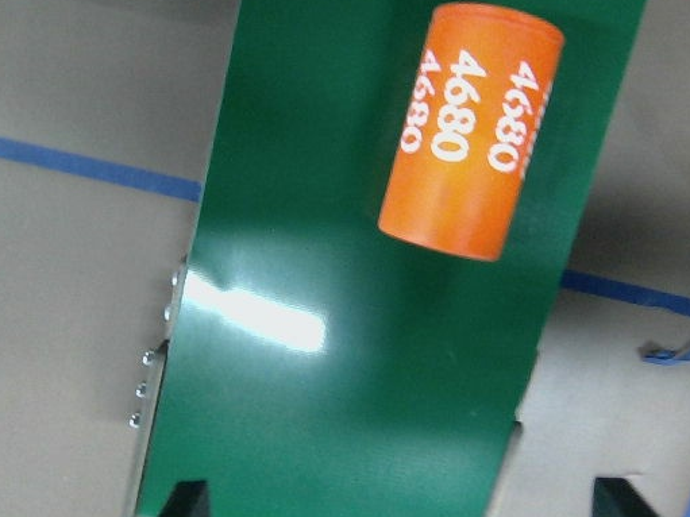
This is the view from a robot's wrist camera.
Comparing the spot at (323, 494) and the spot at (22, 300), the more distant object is the spot at (22, 300).
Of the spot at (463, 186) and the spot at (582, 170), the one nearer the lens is the spot at (463, 186).
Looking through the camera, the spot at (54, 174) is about 30.5 cm away.
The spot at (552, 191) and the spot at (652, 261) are 12.3 cm apart.
